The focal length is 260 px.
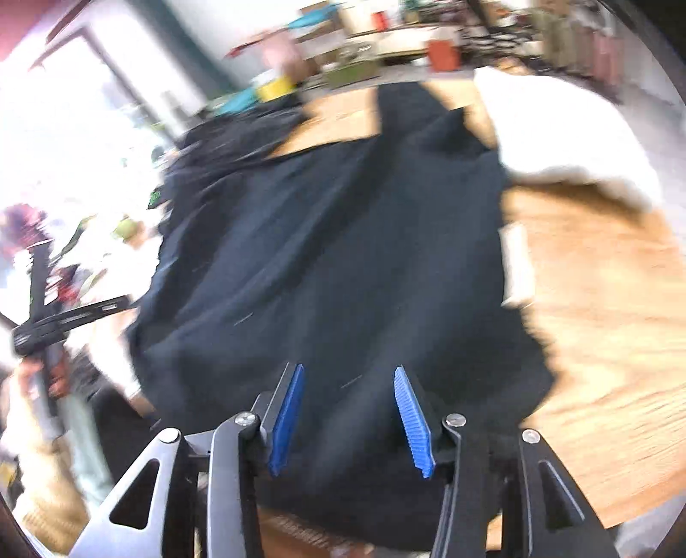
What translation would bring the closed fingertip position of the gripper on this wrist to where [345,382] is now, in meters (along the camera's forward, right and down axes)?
(0.063, 0.000, 0.026)

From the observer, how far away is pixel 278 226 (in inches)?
11.79

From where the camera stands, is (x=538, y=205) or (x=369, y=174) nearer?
(x=538, y=205)

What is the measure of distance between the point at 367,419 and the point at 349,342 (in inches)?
2.44

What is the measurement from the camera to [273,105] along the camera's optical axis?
0.491m

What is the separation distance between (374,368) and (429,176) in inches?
8.21

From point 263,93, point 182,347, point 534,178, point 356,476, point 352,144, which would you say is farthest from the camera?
point 263,93

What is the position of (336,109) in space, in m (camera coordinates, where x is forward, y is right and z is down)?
(0.440, -0.017, -0.391)

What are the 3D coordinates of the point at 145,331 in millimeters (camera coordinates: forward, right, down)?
(315, -304, 48)

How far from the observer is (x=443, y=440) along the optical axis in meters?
0.068

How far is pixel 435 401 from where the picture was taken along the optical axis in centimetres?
8.6

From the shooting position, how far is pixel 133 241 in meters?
0.531

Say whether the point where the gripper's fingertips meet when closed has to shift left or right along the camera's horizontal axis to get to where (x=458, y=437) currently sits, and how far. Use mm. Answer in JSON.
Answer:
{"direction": "right", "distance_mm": 33}

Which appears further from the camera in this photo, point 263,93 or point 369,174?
point 263,93

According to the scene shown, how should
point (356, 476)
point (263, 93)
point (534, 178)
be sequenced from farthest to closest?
point (263, 93)
point (534, 178)
point (356, 476)

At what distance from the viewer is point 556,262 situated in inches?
6.91

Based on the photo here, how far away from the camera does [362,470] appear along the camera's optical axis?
160 mm

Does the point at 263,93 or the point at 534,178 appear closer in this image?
the point at 534,178

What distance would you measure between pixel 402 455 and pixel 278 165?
0.430 meters

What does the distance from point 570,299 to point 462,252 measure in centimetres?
10.7

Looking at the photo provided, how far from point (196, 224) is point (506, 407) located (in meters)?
0.449

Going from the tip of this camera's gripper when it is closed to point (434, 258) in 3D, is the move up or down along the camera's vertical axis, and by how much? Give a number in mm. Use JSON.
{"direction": "up", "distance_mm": 72}

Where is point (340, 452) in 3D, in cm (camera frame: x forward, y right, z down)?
(17.0, -0.3, 11.2)

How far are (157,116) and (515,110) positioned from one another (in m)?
2.808

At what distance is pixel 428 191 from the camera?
24.8 cm

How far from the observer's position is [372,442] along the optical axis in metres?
0.167

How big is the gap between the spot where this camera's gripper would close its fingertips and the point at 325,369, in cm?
7.8
